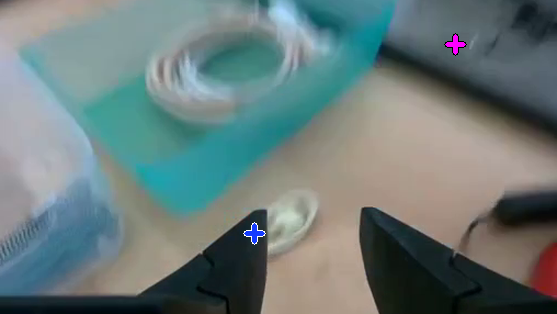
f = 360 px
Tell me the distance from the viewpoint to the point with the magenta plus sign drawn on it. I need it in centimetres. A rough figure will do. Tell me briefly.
Depth: 190 cm.
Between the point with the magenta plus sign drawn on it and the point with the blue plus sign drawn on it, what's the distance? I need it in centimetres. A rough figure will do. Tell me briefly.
It's about 215 cm.
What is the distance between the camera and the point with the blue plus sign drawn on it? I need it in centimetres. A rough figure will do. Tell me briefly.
Its depth is about 8 cm.
